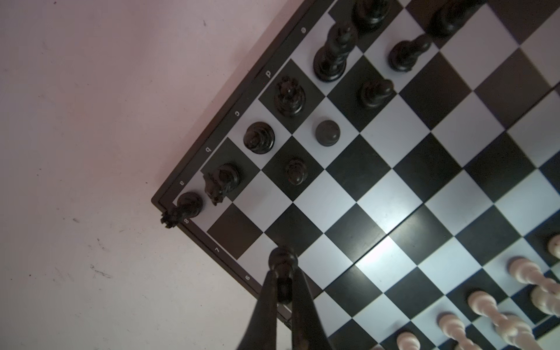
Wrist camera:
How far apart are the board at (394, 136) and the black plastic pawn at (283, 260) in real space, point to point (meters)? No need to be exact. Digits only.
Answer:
0.10
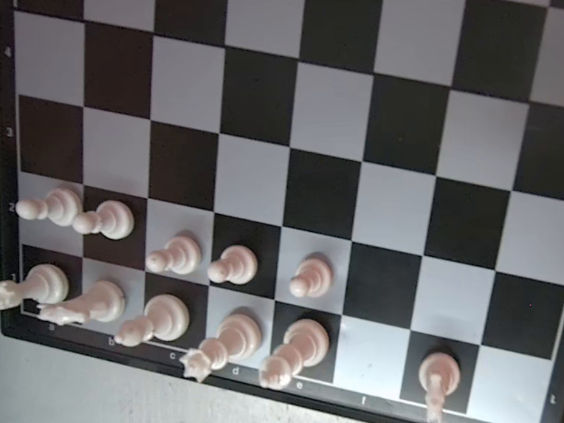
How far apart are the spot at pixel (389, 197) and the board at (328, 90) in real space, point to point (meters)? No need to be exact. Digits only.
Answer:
0.05
